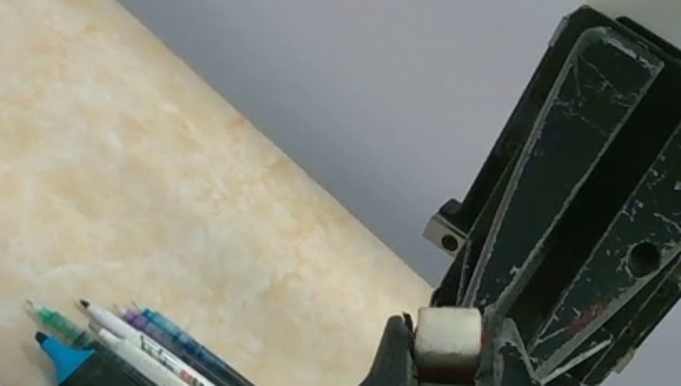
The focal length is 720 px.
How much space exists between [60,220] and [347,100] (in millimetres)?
306

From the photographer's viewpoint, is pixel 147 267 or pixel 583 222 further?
pixel 147 267

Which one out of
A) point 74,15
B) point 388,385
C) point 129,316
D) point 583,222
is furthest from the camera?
point 74,15

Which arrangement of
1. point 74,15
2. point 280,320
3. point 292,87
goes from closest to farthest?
point 280,320, point 74,15, point 292,87

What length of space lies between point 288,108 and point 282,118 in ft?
0.040

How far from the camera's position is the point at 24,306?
40.7cm

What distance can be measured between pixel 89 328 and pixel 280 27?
361 mm

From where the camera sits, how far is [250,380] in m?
0.463

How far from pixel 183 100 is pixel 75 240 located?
0.195m

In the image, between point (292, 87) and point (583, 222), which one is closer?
point (583, 222)

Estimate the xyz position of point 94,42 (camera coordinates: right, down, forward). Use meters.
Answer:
(-0.187, -0.115, 0.600)

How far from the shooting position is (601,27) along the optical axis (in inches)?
7.14

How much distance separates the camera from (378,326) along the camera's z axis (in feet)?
1.899

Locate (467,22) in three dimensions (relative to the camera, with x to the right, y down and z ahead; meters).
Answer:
(0.112, -0.149, 0.629)

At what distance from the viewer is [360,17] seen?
2.163 ft

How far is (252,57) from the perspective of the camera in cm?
70.7

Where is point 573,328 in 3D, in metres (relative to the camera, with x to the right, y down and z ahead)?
(0.058, 0.034, 0.171)

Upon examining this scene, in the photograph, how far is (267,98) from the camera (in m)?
0.716

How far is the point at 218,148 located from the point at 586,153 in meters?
0.462

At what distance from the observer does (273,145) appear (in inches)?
26.02

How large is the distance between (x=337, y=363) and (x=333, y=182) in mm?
242

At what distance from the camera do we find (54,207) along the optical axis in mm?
465

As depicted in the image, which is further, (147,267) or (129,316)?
(147,267)
